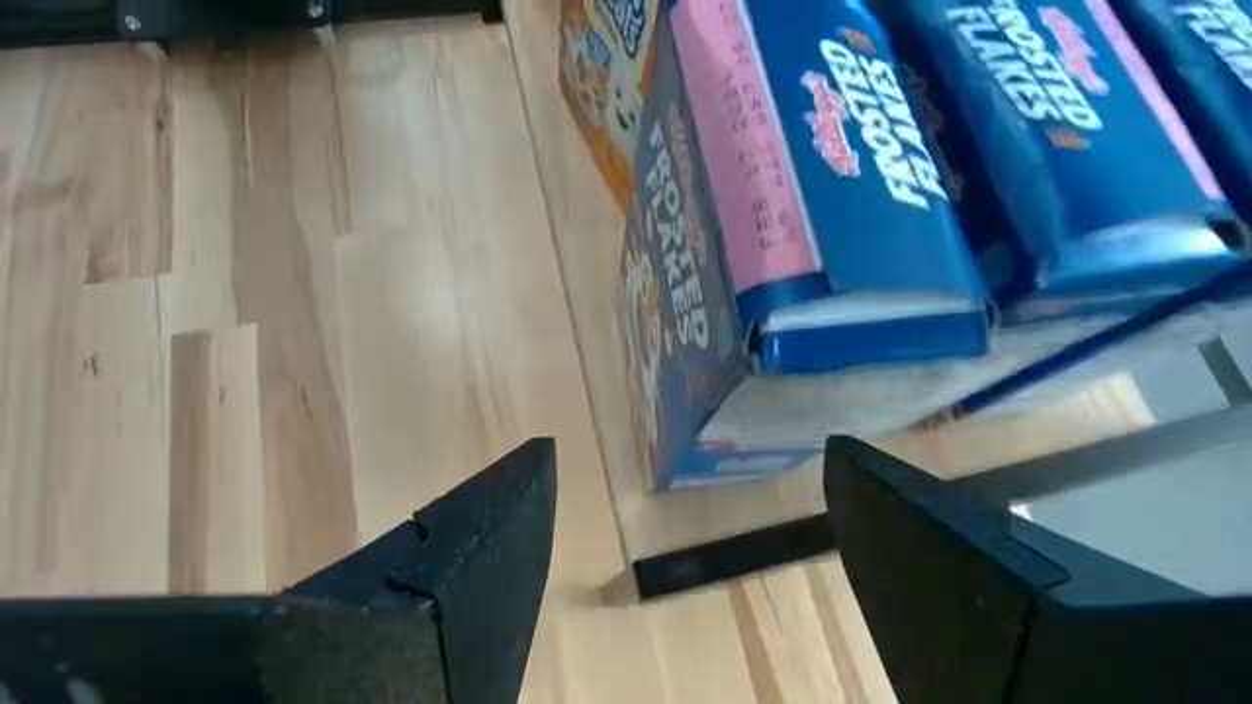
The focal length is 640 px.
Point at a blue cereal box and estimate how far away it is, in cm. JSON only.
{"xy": [1102, 225], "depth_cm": 9.6}
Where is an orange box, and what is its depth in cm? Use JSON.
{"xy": [615, 57], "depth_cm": 19.0}
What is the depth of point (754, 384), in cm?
9.6
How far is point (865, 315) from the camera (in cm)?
8.7
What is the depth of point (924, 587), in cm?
7.5
